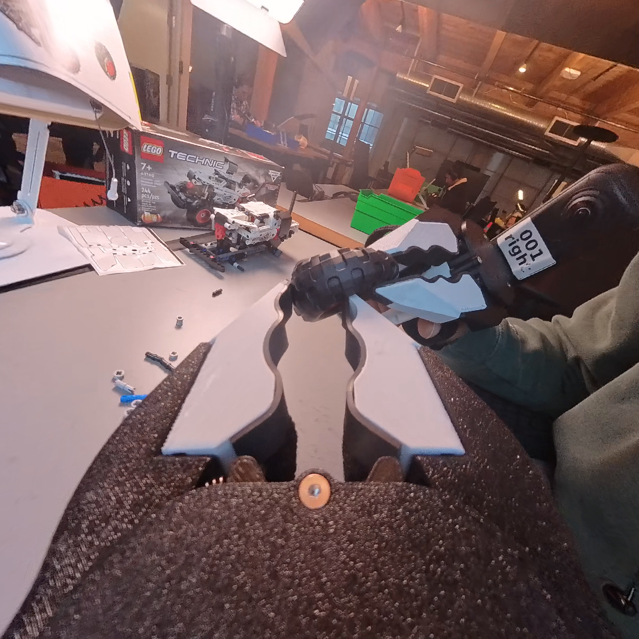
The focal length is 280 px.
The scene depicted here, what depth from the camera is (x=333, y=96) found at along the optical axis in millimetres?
4606

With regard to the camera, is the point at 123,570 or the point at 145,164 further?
the point at 145,164

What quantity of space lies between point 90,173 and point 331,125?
14.226 feet

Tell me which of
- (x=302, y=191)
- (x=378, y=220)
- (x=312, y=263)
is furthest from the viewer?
(x=302, y=191)

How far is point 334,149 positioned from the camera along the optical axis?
486.1 cm

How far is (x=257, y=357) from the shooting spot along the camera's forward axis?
90 mm

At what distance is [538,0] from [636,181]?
4441 millimetres

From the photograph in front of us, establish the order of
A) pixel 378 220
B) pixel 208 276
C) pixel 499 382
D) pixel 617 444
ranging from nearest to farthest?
pixel 617 444 → pixel 499 382 → pixel 208 276 → pixel 378 220

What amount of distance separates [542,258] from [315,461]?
0.233m

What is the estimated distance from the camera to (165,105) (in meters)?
3.853

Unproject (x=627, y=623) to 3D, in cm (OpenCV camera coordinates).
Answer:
(21.3, 21.0, 19.0)

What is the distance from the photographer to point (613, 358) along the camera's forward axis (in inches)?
11.44

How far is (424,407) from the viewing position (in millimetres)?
73

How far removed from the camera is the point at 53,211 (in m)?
0.411

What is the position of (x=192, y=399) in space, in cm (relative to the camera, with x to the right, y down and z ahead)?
(-3.5, 2.2, 7.6)

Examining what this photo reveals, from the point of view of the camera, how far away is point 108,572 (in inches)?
1.70

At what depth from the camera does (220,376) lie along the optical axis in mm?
83

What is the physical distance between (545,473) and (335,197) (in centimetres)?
113.7

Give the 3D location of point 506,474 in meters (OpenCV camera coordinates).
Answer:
(0.040, 0.033, 0.059)

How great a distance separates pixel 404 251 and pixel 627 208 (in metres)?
0.133

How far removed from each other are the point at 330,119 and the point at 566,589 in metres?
5.785

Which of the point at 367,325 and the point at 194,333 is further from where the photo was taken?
the point at 194,333
